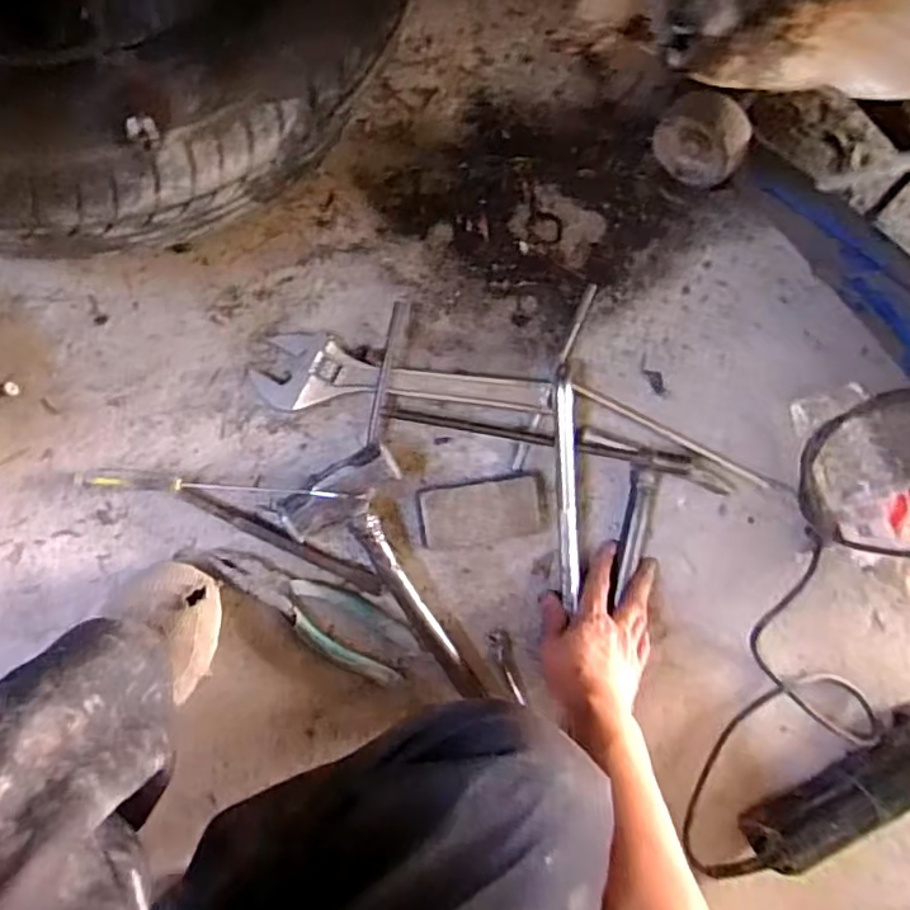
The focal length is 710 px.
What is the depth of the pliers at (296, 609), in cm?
62.5
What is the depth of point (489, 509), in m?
0.638
